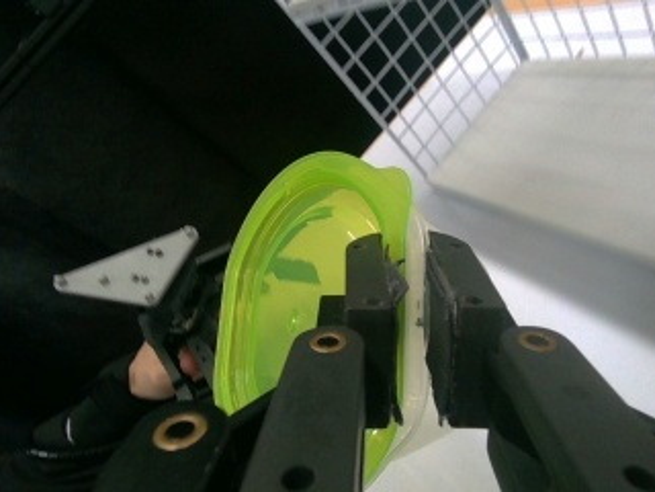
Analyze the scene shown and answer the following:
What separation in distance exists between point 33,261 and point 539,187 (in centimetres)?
118.4

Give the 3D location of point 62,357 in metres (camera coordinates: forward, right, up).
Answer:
(1.231, -0.694, -0.294)

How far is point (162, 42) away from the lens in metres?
1.076

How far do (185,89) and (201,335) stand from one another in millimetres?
949

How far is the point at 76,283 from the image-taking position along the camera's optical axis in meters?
0.307

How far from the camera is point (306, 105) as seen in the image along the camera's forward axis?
1.261 m

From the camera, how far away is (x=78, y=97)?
1.049 metres

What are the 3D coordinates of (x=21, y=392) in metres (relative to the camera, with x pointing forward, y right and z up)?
(1.231, -0.797, -0.384)

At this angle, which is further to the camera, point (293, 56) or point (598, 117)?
point (293, 56)

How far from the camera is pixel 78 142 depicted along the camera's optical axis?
1.079 meters

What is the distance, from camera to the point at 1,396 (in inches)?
47.84

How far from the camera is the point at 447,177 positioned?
0.385 meters

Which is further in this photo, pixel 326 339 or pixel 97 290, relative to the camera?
pixel 97 290

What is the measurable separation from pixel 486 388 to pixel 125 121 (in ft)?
3.911

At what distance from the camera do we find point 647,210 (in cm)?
24.1

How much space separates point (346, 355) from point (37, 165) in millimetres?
1207

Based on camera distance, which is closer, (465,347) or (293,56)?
(465,347)
